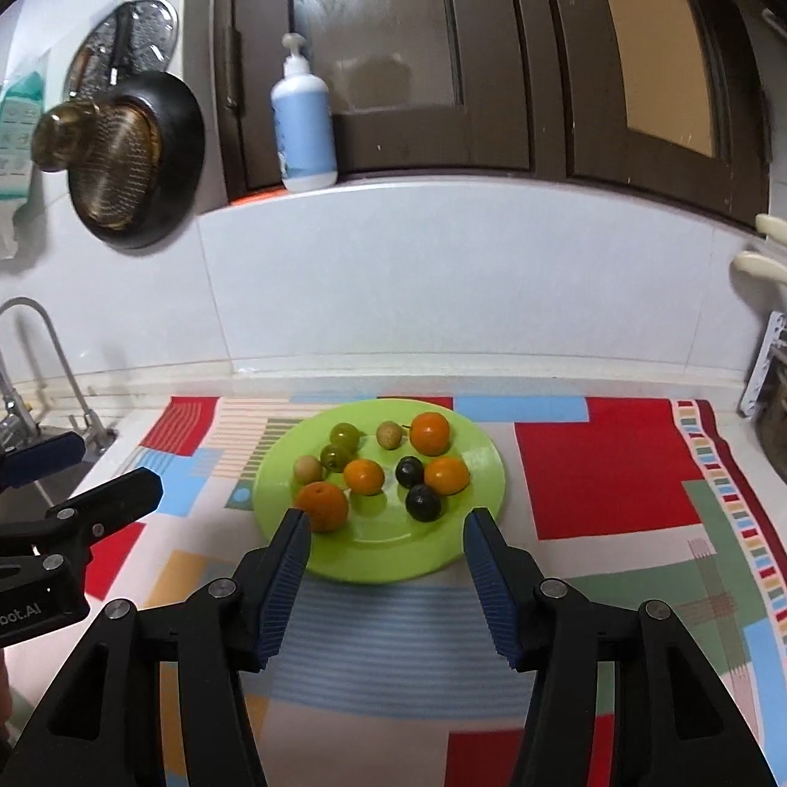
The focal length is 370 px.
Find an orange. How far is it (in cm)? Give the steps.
Location: (325, 503)
Opposite edges: (308, 484), (339, 528)
Span in the image = sqrt((339 - 308)^2 + (528 - 484)^2) = 54 px
True span ≈ 4.1 cm
Depth = focal length * true span / span in the image = 370 * 4.1 / 54 = 28.1 cm
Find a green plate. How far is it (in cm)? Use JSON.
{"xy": [382, 545], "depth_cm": 27.3}
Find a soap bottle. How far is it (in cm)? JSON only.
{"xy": [292, 115], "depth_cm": 27.0}
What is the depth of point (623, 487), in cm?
29.8
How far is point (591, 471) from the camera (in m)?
0.321
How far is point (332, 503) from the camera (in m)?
0.276
